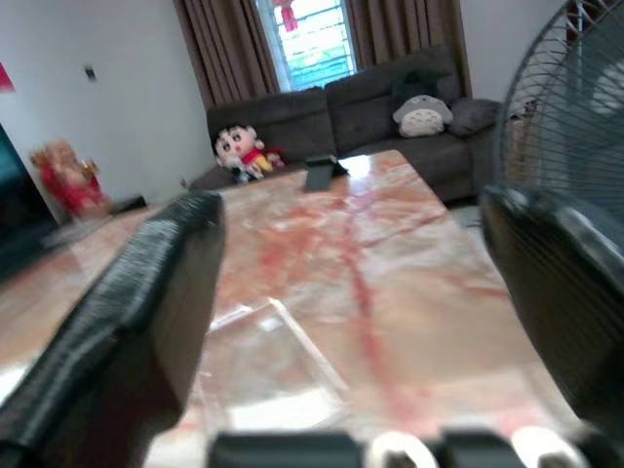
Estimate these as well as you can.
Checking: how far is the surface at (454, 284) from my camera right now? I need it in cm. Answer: ~39.9 centimeters
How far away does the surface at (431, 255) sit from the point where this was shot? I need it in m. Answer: ~0.460 meters
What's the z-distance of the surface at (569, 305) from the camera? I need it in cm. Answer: ~6.9 centimeters
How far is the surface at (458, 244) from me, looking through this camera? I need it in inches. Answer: ~18.5 inches
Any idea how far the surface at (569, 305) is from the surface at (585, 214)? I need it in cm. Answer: ~1.6 centimeters
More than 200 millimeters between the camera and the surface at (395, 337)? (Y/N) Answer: Y
